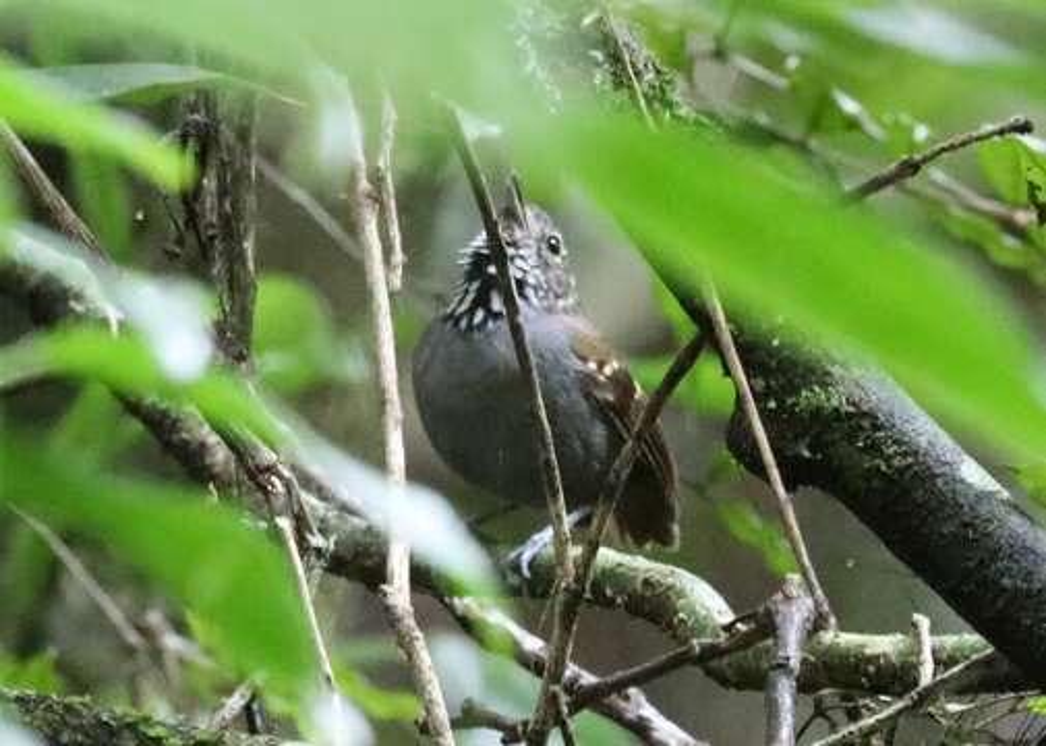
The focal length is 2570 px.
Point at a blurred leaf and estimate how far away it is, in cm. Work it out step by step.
Pixel: (137, 81)
Edge pixels: (27, 73), (291, 100)
Apparent span = √((291 − 27)² + (100 − 73)²) = 265 px
Physical span ≈ 6.0 cm
Depth = focal length × physical span ÷ apparent span = 2570 × 6.0 ÷ 265 = 58.2 cm
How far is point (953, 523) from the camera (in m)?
0.67
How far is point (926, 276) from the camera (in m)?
0.42
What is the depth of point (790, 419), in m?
0.68
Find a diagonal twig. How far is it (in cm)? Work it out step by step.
Pixel: (769, 456)
Edge pixels: (707, 291), (831, 626)
Apparent span = √((831 − 707)² + (626 − 291)²) = 357 px
Physical span ≈ 8.8 cm
Depth = focal length × physical span ÷ apparent span = 2570 × 8.8 ÷ 357 = 63.4 cm
